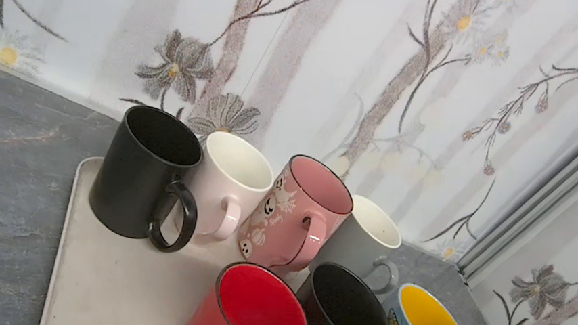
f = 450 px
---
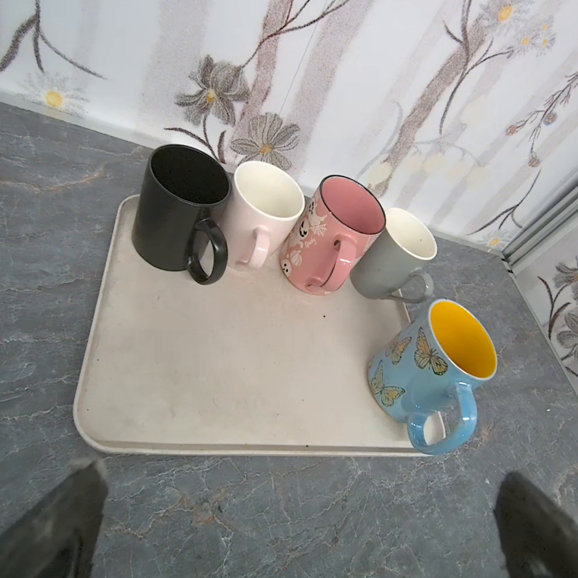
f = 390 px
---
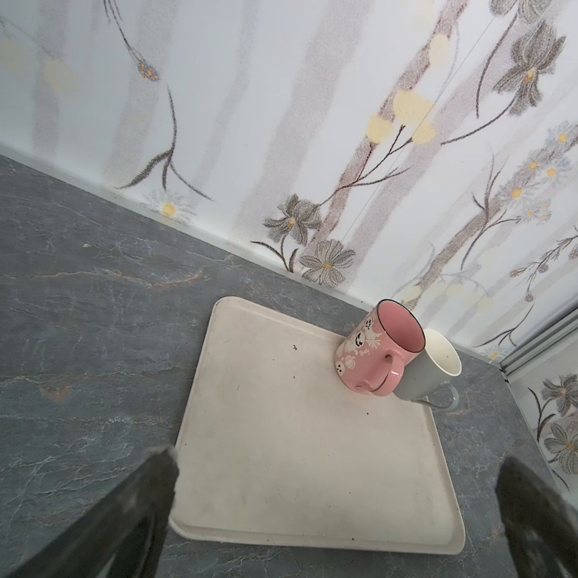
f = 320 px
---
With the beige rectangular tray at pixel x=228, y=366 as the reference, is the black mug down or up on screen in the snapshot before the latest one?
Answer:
up
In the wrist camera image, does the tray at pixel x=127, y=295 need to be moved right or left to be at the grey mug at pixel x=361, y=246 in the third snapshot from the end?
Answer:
right
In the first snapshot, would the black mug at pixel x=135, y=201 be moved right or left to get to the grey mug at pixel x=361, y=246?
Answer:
right
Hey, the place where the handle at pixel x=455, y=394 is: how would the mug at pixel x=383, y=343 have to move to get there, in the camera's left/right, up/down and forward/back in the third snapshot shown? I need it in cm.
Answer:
right by 11.1 cm, down by 7.7 cm and forward by 4.9 cm
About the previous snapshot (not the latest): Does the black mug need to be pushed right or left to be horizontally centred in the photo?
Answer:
right
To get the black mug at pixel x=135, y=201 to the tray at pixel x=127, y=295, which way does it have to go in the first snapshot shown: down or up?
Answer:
down
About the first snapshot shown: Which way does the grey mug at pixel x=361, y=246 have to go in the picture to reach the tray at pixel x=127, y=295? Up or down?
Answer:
down
